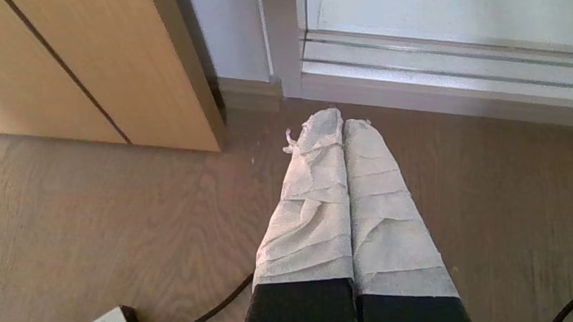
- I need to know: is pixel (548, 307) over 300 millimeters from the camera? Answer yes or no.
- yes
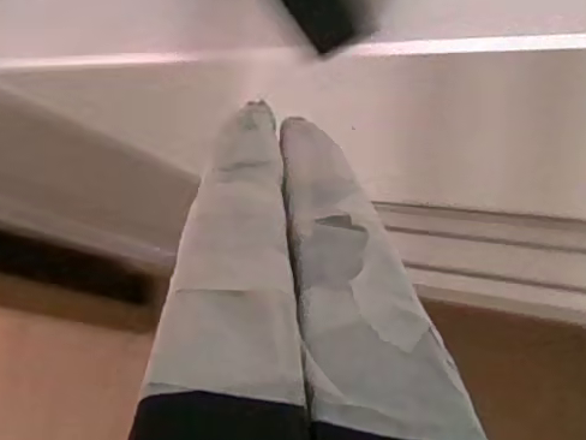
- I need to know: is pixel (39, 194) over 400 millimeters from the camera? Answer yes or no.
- yes
